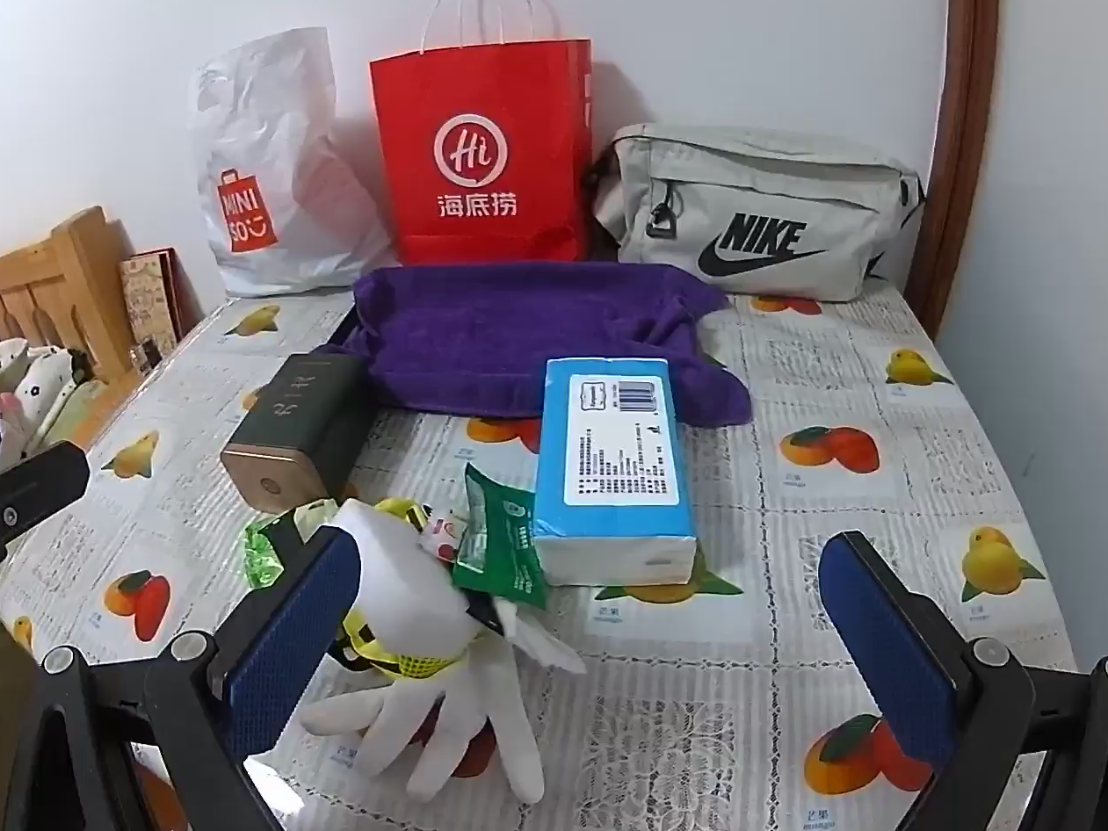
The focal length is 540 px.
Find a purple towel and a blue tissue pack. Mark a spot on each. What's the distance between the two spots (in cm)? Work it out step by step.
Purple towel: at (449, 340), depth ≈ 52.1 cm
Blue tissue pack: at (611, 475), depth ≈ 30.7 cm
Difference across the image ≈ 17.7 cm
Depth difference = 52.1 - 30.7 = 21.4 cm
Distance = √(difference across the image² + depth difference²) = √(17.7² + 21.4²) = 27.8 cm
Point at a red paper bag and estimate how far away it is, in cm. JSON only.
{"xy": [483, 130], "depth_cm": 53.2}
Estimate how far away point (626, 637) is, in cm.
28.1
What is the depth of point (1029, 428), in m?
0.470
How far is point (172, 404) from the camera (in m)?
0.444
